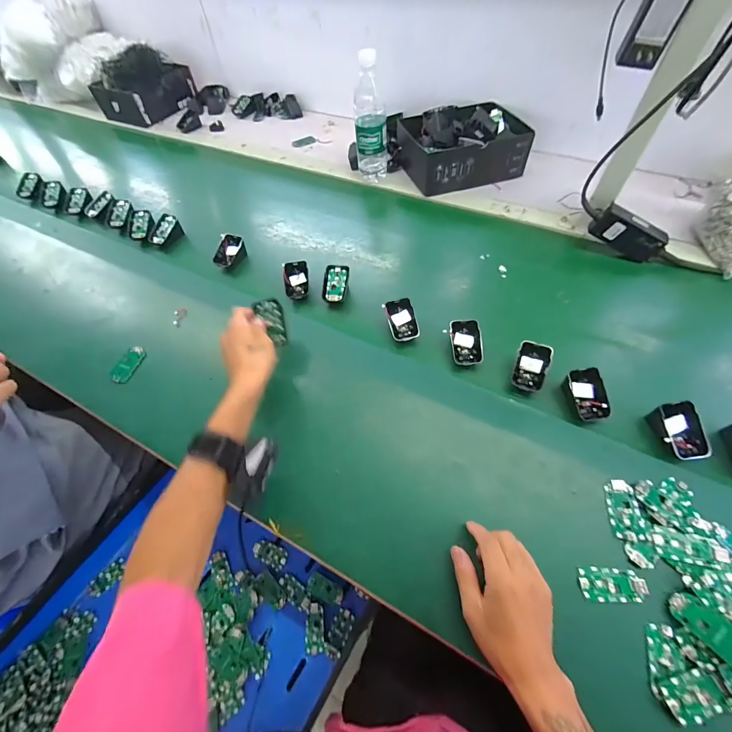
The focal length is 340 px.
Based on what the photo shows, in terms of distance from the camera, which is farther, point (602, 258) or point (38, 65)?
point (38, 65)

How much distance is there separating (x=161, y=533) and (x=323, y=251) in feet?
1.808

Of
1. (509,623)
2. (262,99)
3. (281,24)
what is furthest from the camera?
(262,99)

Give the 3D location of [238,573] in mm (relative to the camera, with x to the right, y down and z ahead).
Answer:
(-225, 367, 603)

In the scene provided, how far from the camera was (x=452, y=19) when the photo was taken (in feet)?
2.574

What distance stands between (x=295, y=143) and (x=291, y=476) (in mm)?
879

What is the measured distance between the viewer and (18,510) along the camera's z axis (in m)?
0.502

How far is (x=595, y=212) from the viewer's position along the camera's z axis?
597mm

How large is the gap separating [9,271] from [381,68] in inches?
39.61

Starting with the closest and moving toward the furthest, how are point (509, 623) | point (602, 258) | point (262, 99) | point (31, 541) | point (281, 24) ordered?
1. point (509, 623)
2. point (31, 541)
3. point (602, 258)
4. point (281, 24)
5. point (262, 99)

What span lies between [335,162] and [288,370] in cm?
60.2

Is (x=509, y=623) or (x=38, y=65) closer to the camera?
(x=509, y=623)

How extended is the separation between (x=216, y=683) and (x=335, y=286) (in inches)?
25.77

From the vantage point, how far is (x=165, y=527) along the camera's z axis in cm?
31.8

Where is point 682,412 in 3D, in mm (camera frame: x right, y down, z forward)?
(405, 60, 436)

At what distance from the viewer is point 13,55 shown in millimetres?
1052

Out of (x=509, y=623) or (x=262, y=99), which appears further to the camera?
(x=262, y=99)

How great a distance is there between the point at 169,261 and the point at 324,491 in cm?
56.8

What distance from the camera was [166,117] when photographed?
105.8 cm

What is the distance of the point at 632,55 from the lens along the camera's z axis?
0.443 metres

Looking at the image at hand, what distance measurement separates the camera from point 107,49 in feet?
3.655

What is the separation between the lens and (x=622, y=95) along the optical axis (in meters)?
0.637

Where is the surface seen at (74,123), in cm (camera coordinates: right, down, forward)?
(-108.9, -90.7, 127.2)
